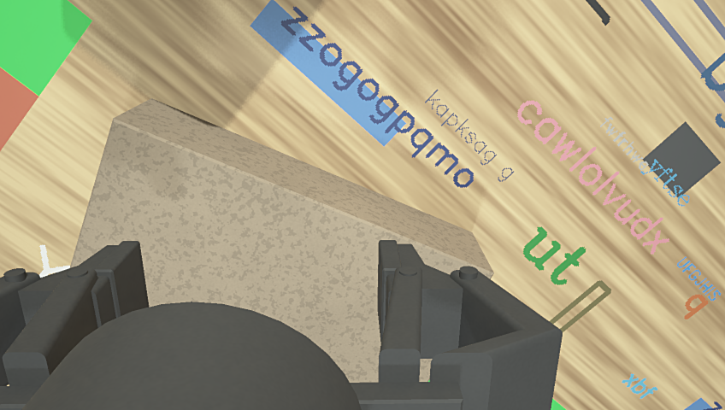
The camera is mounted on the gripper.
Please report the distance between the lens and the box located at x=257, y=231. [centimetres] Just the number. 19.3
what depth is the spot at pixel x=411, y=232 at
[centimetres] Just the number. 20.3
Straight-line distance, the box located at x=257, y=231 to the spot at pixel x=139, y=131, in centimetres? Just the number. 5.2
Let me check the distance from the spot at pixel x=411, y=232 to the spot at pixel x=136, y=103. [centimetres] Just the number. 12.2
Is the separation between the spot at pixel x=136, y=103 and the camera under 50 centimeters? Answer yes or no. Yes.
